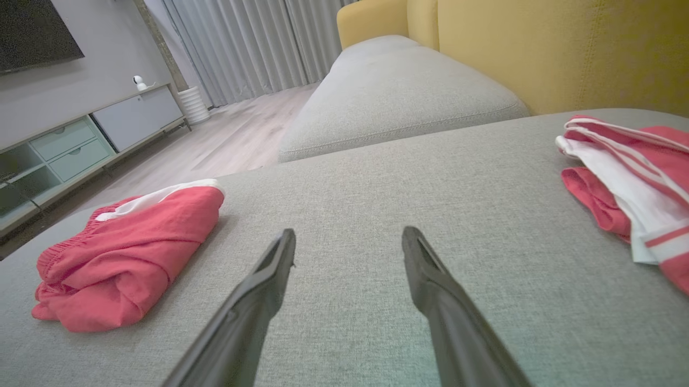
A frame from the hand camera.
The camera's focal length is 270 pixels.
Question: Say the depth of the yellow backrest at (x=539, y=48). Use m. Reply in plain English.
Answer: The range from the camera to the yellow backrest at (x=539, y=48) is 0.483 m.

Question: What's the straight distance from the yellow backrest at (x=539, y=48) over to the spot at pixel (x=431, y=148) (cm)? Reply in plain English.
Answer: The yellow backrest at (x=539, y=48) and the spot at pixel (x=431, y=148) sit about 38.1 cm from each other.

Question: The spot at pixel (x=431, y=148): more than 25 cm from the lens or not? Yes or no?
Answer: Yes.

